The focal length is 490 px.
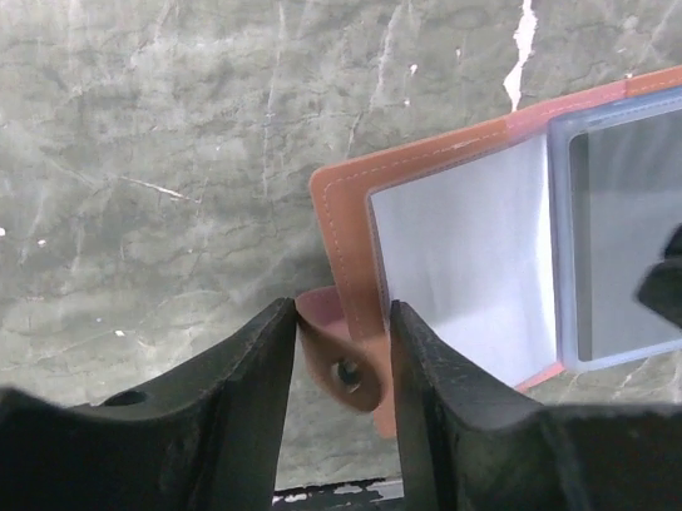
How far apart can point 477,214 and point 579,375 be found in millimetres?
94

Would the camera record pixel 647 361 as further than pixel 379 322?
Yes

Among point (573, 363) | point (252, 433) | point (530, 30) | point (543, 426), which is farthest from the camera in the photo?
point (573, 363)

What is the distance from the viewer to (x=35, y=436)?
0.04m

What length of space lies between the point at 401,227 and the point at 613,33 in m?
0.08

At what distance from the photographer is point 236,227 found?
149 millimetres

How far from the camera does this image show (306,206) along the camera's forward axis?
14.9 cm

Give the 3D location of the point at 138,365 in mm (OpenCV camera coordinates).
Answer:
(-67, 37, 166)

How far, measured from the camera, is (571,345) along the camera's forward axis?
0.18 meters

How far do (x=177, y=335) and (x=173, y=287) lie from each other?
18mm

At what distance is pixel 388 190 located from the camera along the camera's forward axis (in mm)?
140

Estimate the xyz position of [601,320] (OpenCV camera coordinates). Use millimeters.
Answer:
(93, 23, 171)

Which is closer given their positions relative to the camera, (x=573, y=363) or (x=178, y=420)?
(x=178, y=420)

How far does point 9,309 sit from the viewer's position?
0.15 meters

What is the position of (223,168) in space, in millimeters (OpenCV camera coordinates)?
(-33, -25, 141)

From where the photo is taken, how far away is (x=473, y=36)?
134 mm

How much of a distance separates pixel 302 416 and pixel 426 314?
6.4 centimetres

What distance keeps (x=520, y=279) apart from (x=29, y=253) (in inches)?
5.97

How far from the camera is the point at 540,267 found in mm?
162

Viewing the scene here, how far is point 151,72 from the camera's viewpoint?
128mm

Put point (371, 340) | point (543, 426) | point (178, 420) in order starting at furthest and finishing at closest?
point (371, 340) > point (178, 420) > point (543, 426)

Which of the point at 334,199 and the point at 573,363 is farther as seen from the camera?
the point at 573,363

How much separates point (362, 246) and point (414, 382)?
0.193ft
